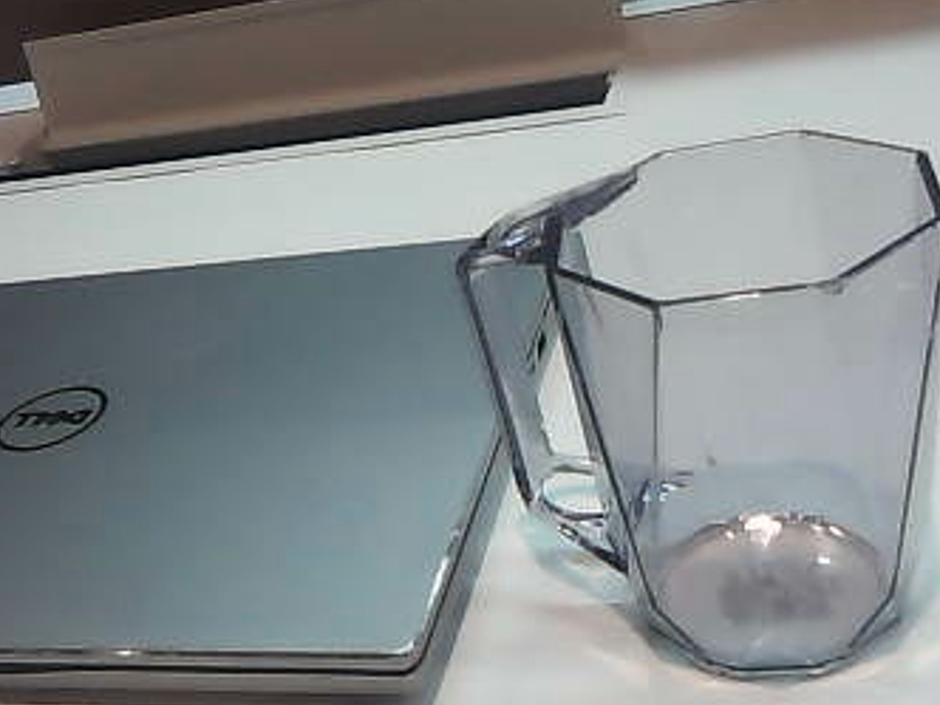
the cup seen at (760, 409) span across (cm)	9.8
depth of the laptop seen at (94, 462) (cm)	40.5
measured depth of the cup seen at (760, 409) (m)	0.252
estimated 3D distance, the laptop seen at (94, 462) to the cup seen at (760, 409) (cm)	22.6
